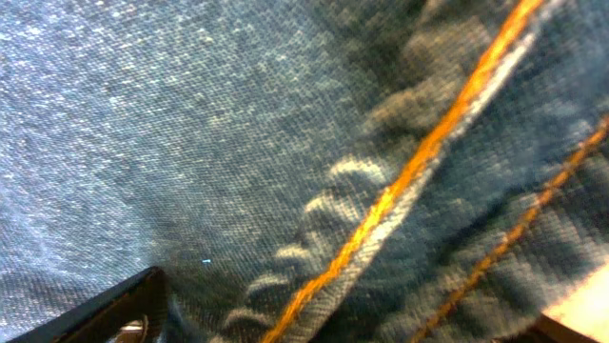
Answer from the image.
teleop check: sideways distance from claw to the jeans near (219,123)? 0.9 inches to the left
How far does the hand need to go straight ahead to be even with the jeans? 0.5 inches
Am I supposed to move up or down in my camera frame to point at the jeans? Up
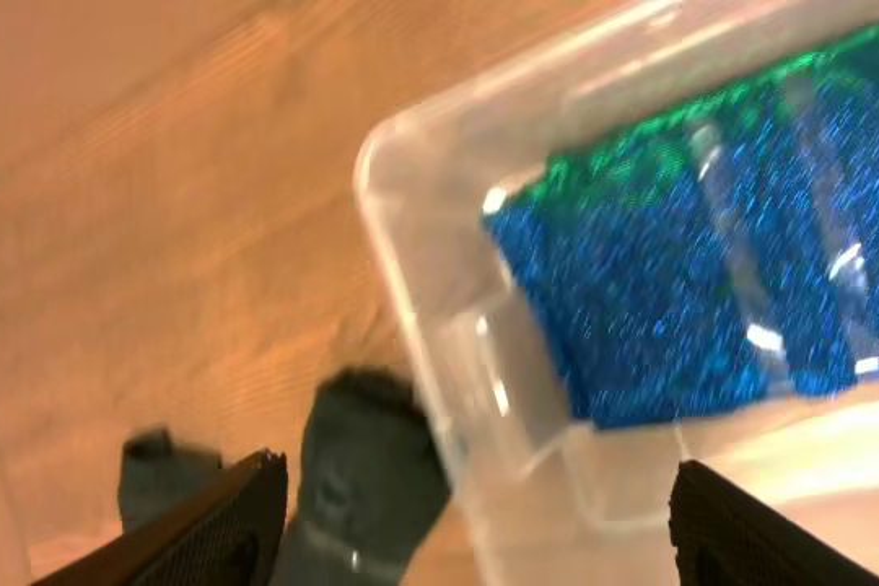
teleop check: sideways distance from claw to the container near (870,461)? 8.8 inches to the right
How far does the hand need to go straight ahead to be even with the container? 6.1 inches
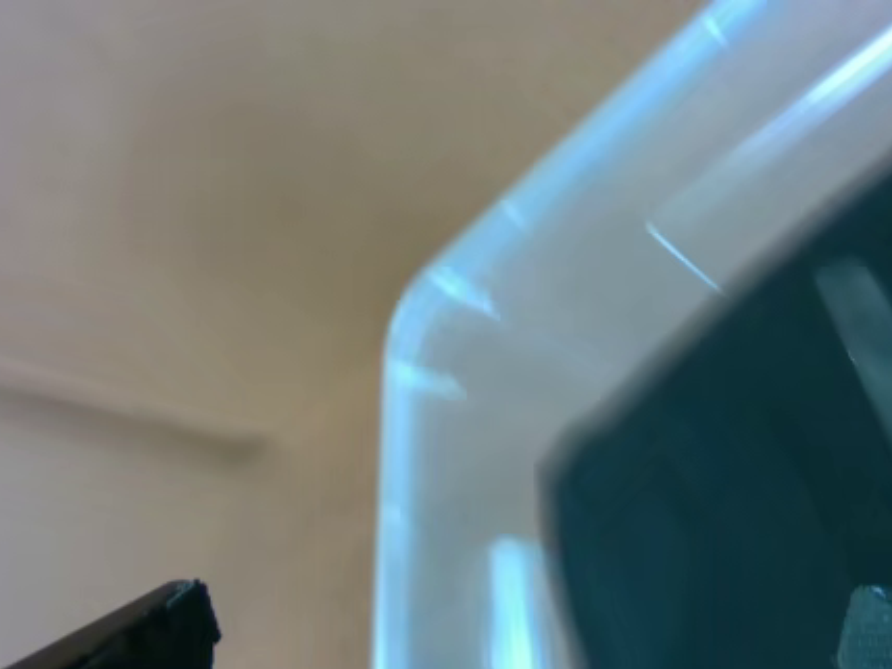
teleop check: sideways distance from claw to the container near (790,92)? 2.9 inches to the right
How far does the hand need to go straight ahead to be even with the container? 5.3 inches
